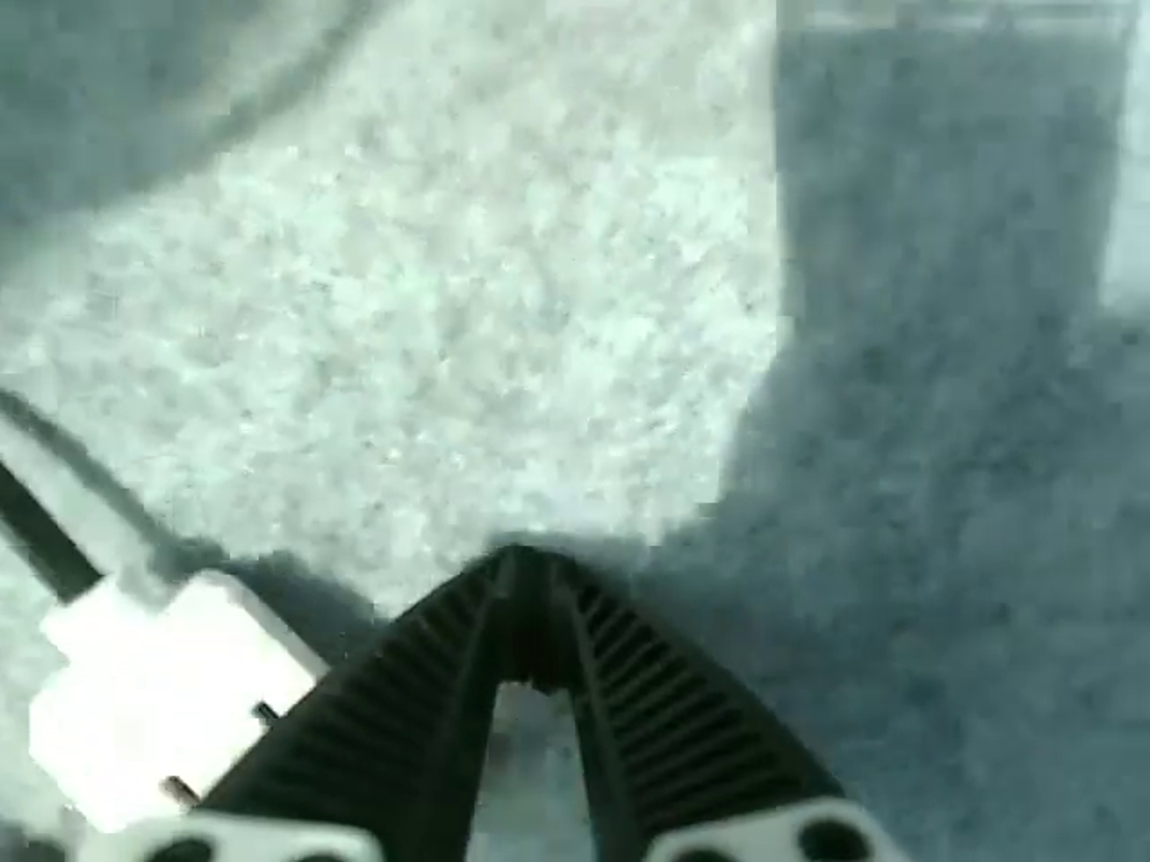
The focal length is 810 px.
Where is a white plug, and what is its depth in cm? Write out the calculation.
Pixel: (162, 699)
Opposite edges: (54, 777), (243, 587)
Span in the image = sqrt((243 - 54)^2 + (777 - 587)^2) = 268 px
True span: about 3.5 cm
Depth = focal length * true span / span in the image = 810 * 3.5 / 268 = 10.6 cm
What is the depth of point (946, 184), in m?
0.094
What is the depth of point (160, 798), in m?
0.108
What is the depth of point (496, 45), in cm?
8.3
